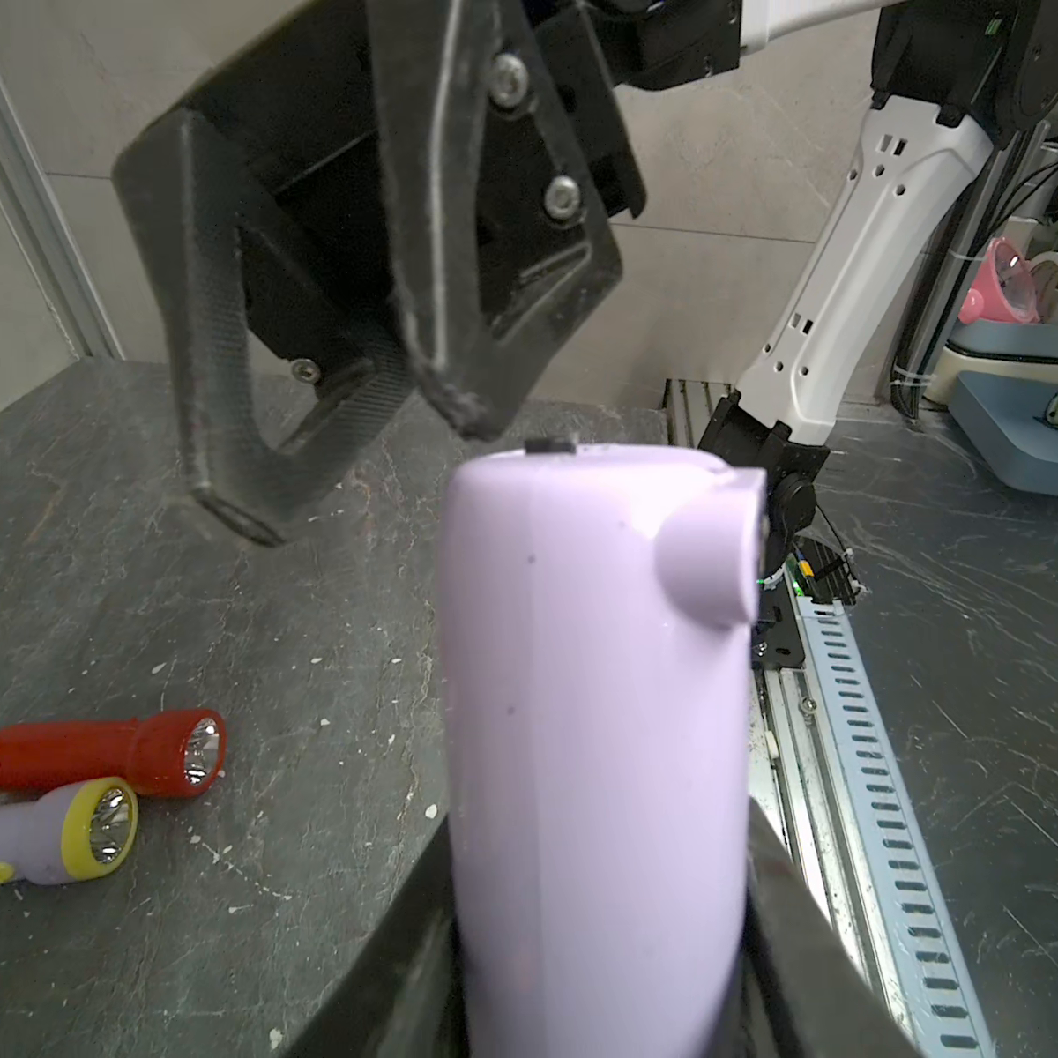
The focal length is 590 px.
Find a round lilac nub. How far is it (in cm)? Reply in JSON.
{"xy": [711, 567], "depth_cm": 5.8}
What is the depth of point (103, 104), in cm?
59.9
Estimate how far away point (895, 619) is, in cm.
49.3
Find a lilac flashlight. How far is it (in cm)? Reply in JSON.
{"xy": [596, 733], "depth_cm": 6.1}
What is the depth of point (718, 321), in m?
0.724
